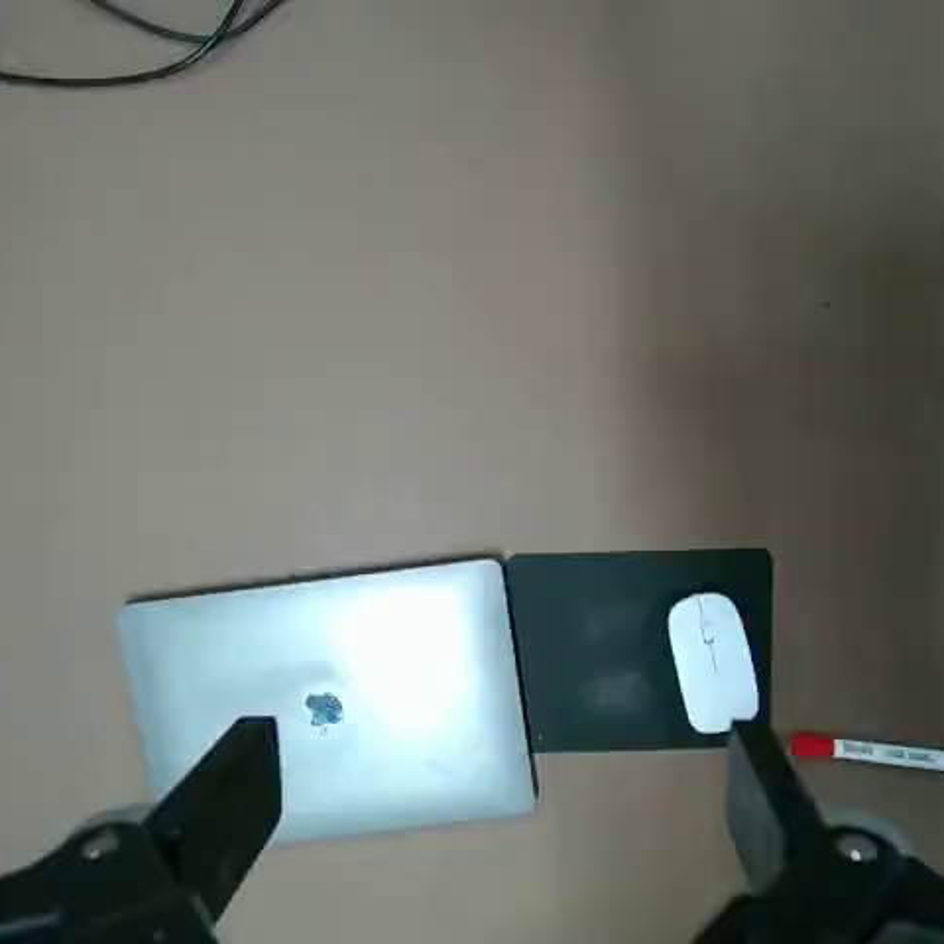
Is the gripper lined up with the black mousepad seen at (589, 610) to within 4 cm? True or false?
false
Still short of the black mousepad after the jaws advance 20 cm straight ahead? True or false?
true
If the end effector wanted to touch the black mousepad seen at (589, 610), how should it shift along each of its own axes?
right by 3.1 cm / down by 10.5 cm / forward by 43.4 cm
